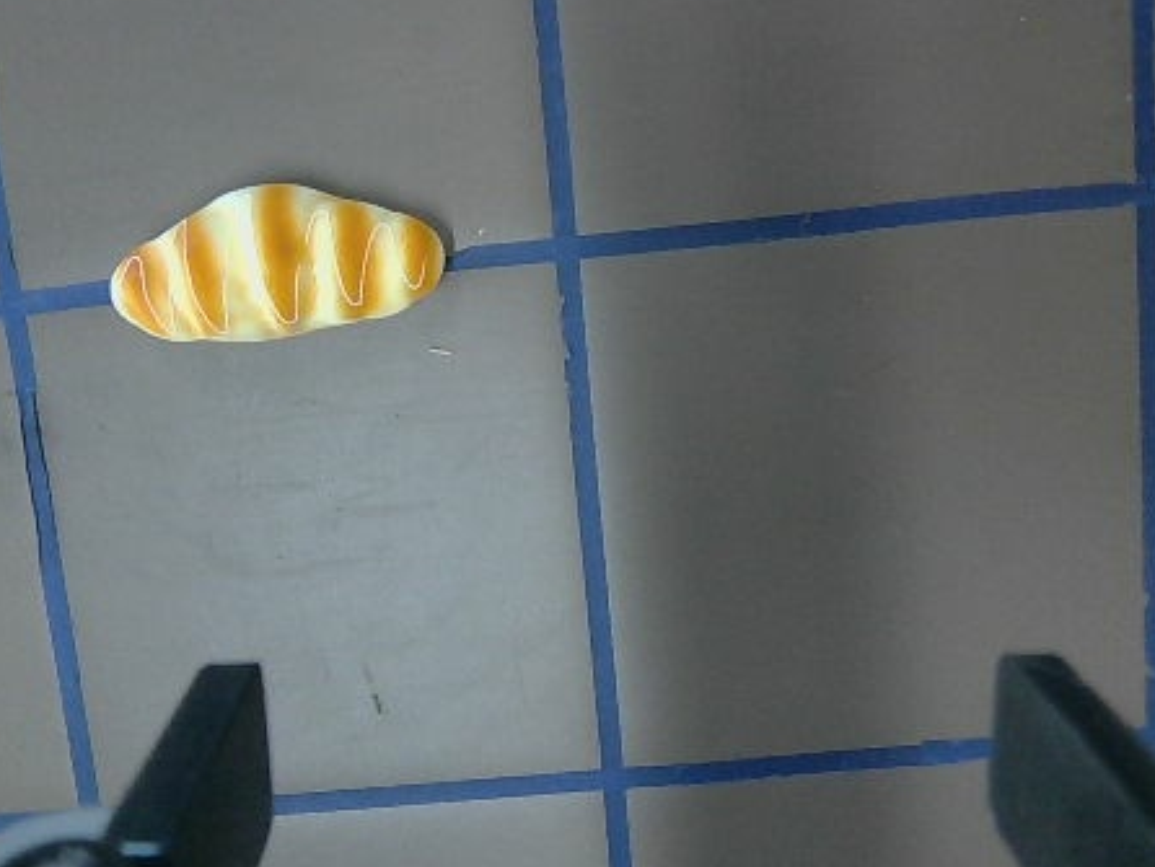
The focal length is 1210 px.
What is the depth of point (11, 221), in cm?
51.2
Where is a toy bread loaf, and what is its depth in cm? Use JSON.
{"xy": [283, 267], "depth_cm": 48.1}
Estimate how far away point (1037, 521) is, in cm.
51.7
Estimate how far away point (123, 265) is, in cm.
49.3
